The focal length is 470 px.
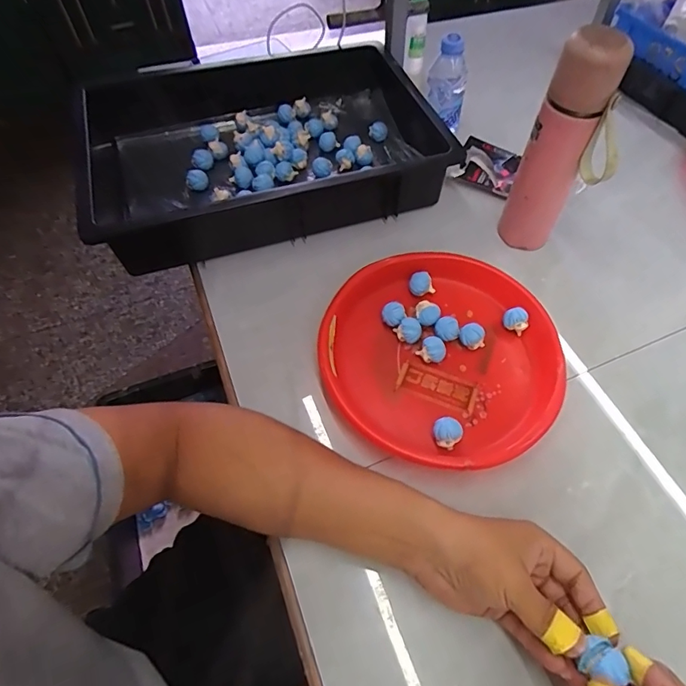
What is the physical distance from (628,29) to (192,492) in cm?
95.0

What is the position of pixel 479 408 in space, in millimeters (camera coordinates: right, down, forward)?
(143, 66, 482)

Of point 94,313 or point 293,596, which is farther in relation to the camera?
point 94,313

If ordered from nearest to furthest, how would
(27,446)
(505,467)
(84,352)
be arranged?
(27,446) < (505,467) < (84,352)

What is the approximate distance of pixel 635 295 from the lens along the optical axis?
21.88 inches

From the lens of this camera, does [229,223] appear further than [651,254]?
No

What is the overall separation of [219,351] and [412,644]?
0.326 meters

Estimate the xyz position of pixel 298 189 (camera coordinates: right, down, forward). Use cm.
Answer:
(-5.0, -17.5, 52.4)

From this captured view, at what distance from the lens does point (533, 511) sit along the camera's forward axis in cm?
43.2

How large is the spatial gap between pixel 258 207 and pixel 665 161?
63.6cm

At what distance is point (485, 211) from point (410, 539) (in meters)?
0.449

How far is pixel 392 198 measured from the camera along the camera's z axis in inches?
23.30

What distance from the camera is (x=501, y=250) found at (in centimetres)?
60.2

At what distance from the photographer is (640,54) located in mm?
719

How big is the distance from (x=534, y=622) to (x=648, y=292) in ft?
1.384

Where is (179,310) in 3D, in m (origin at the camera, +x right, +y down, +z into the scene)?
(-0.480, -0.101, 1.426)

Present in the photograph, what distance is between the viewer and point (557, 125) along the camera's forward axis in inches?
17.91

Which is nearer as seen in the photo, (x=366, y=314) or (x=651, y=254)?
(x=366, y=314)

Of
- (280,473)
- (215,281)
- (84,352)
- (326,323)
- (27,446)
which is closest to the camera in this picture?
(27,446)

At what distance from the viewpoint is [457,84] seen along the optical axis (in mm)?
644

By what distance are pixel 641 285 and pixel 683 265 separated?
3.17 inches

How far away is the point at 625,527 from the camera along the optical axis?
0.417 m

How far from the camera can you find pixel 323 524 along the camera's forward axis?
0.393m
